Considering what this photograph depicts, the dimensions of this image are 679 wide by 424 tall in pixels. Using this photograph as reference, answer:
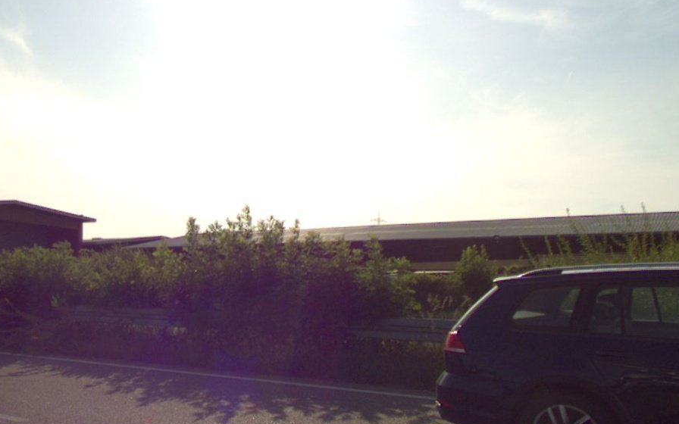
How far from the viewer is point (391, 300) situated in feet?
35.4

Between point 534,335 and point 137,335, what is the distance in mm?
7826

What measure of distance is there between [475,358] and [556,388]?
1.90 ft

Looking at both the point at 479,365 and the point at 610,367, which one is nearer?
the point at 610,367

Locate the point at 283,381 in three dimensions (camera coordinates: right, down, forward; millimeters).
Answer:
(-729, 2149, 9810)

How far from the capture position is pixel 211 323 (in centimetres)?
1167

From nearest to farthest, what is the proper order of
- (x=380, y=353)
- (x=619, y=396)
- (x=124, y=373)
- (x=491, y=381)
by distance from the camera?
1. (x=619, y=396)
2. (x=491, y=381)
3. (x=380, y=353)
4. (x=124, y=373)

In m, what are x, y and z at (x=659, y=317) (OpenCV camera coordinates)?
(2.00, 0.68, 5.38)

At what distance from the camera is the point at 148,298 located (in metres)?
12.7

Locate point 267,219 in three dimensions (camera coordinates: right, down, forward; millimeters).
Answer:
(-1252, 132, 13084)

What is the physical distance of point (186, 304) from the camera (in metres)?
12.2

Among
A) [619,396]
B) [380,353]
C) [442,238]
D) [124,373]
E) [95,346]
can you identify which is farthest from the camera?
[442,238]

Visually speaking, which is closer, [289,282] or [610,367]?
[610,367]

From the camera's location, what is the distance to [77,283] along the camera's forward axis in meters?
13.8

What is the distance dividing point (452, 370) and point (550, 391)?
0.67m

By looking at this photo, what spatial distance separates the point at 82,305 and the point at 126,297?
1.47 meters

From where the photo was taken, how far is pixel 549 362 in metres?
5.57

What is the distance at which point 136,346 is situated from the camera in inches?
501

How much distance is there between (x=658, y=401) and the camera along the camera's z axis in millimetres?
5213

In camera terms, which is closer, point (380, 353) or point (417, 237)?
point (380, 353)

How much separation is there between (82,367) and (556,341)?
7709mm

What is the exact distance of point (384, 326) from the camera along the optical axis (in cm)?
623

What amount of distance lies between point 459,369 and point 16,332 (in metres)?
11.0
